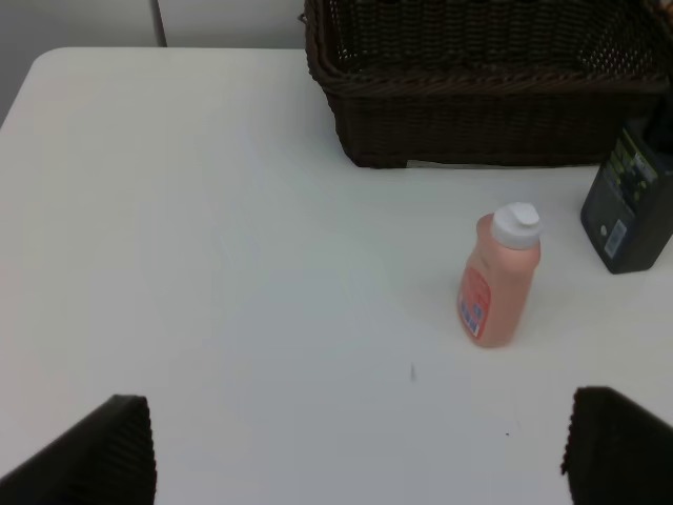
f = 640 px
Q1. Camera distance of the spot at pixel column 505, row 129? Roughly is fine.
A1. The spot at pixel column 505, row 129 has a depth from the camera of 52 cm.

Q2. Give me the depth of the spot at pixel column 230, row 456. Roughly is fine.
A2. The distance from the camera to the spot at pixel column 230, row 456 is 39 cm.

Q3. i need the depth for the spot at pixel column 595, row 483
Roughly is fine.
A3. Relative to the camera, the spot at pixel column 595, row 483 sits at a depth of 10 cm.

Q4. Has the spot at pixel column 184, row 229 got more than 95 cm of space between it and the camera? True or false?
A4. false

